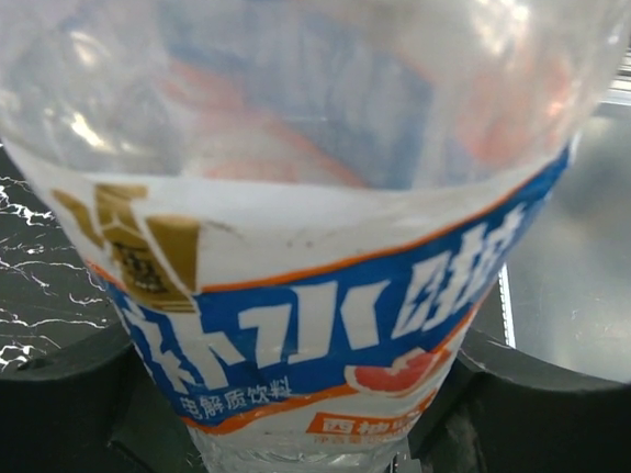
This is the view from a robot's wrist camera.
Q1. Okay, the surface at column 571, row 356 versus the surface at column 571, row 229: which one's closer to the camera? Return JSON.
A1. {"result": "surface at column 571, row 356"}

Q2. Okay, the surface at column 583, row 203 versus the surface at column 526, row 294: which one's closer to the camera? Return JSON.
A2. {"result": "surface at column 526, row 294"}

Q3. For this image, determine the depth of the surface at column 572, row 308. [m] Return JSON.
A3. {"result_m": 0.516}

Q4. What is the direct line distance between the surface at column 90, row 316 and the surface at column 571, row 356? [m] Return JSON.
A4. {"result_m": 0.546}

Q5. please estimate depth for the surface at column 90, row 316
[m] Return JSON.
A5. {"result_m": 0.479}

Q6. Report the depth value at the surface at column 596, row 291. [m] Return JSON.
A6. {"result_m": 0.532}

Q7. How far is the surface at column 572, row 308 to the surface at column 571, row 229? [m] Return JSON.
A7. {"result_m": 0.126}

